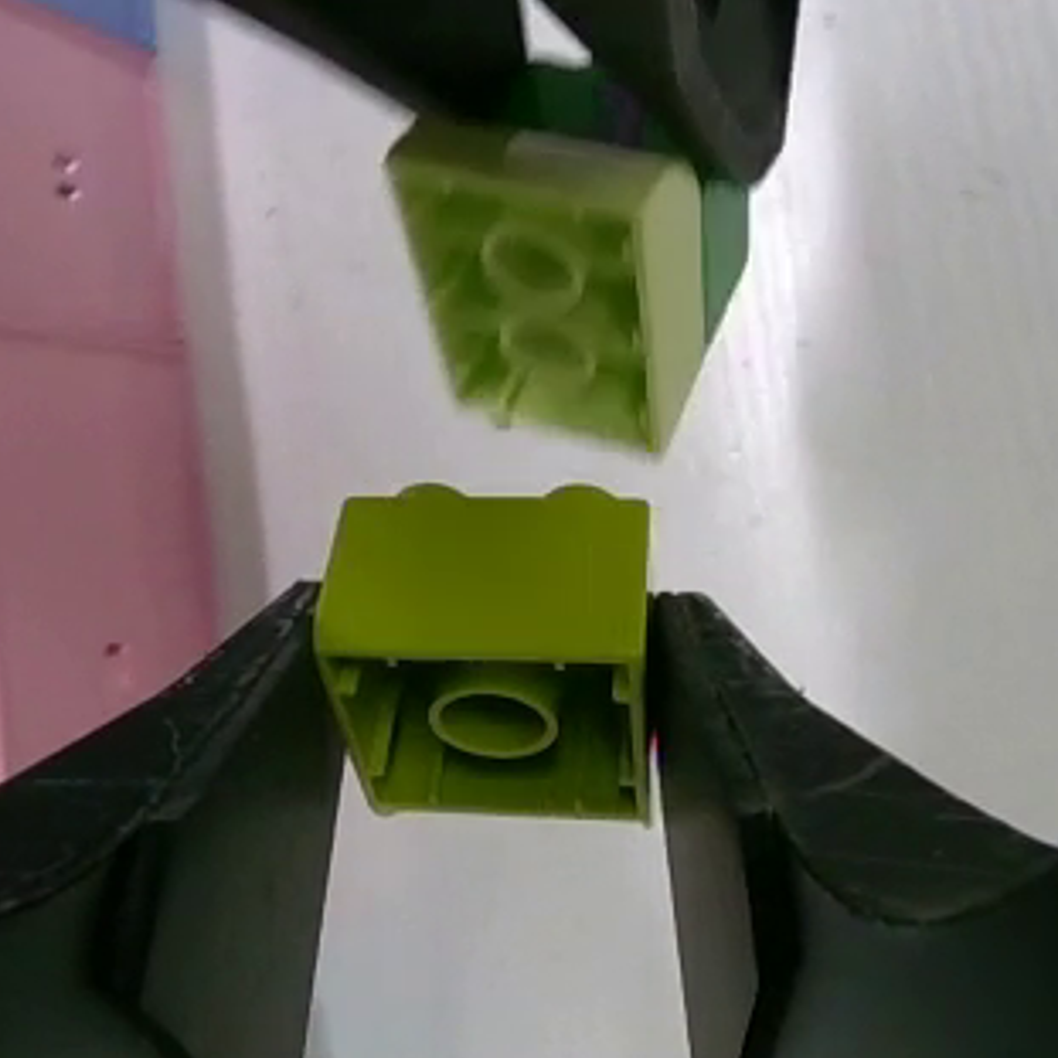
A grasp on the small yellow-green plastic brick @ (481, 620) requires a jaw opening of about 31 millimeters.
